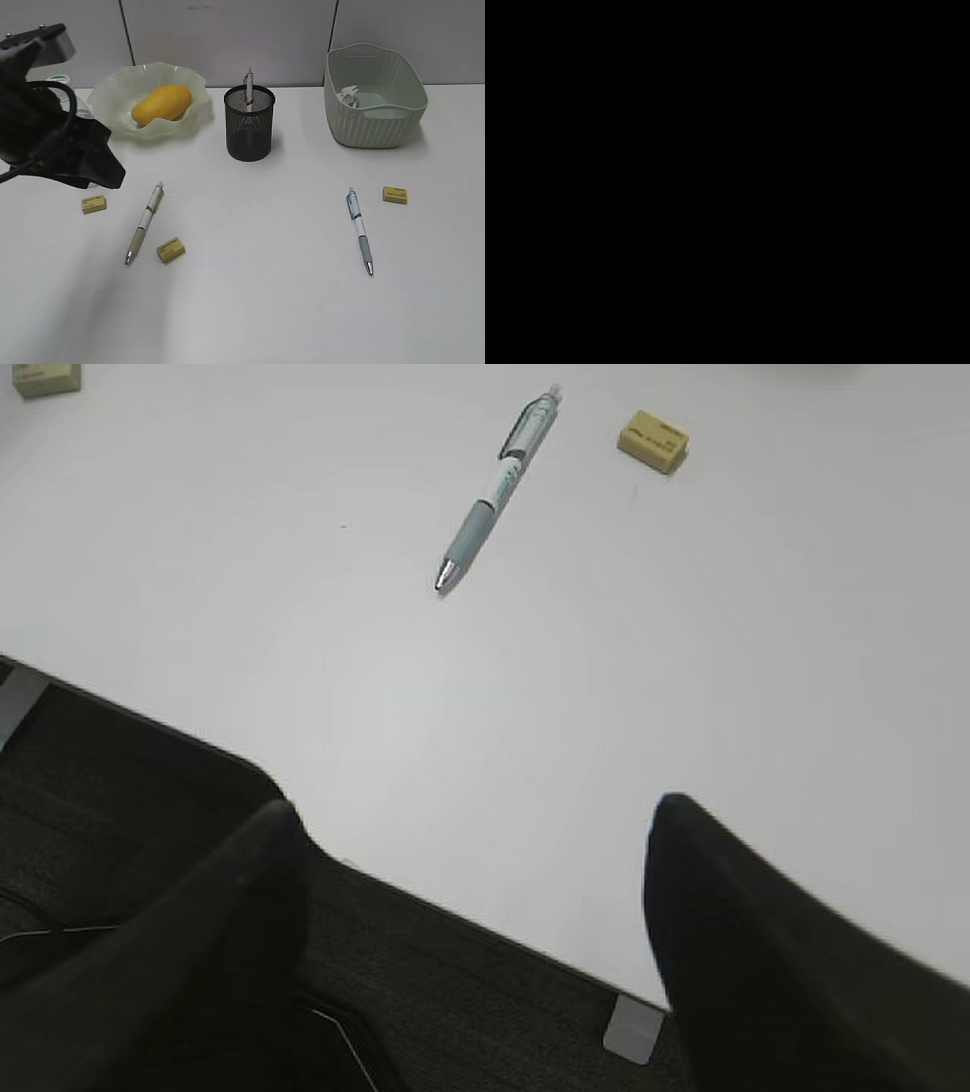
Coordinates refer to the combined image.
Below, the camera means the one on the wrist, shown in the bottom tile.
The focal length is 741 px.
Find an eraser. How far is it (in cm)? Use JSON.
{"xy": [651, 442], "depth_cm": 39.7}
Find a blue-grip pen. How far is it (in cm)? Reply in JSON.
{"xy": [496, 499], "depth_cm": 38.3}
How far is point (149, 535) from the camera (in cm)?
37.9
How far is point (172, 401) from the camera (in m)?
0.415
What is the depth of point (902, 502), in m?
0.396
